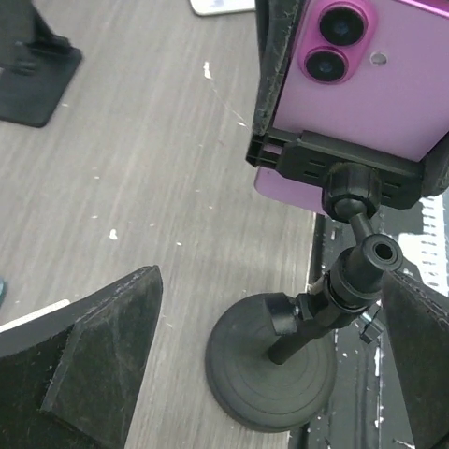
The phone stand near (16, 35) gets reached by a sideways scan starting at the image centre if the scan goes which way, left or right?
left
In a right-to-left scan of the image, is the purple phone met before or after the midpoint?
before
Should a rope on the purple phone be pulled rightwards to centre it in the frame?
no
